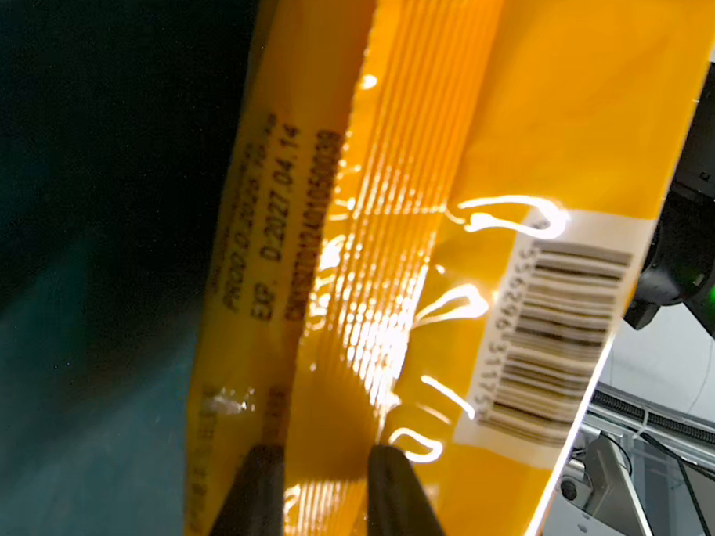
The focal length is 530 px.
<question>what is distance of the spot at pixel (680, 290) to the camera
[m]</question>
<answer>0.311</answer>
<question>distance the spot at pixel (587, 102) and the spot at pixel (370, 370)
[m]</question>
<answer>0.052</answer>
<question>Camera distance of the spot at pixel (587, 102)? [m]</question>
<answer>0.078</answer>
<question>From the camera, how far is the spot at pixel (319, 152)? [m]</question>
<answer>0.074</answer>
<question>How far off is the spot at pixel (87, 76) from the spot at pixel (547, 431)? [m]</question>
<answer>0.097</answer>
<question>Between the spot at pixel (673, 253) and the spot at pixel (87, 76), which is at greater depth?</question>
<answer>spot at pixel (673, 253)</answer>
<question>How far does the camera sit from the spot at pixel (547, 431)? [m]</question>
<answer>0.097</answer>
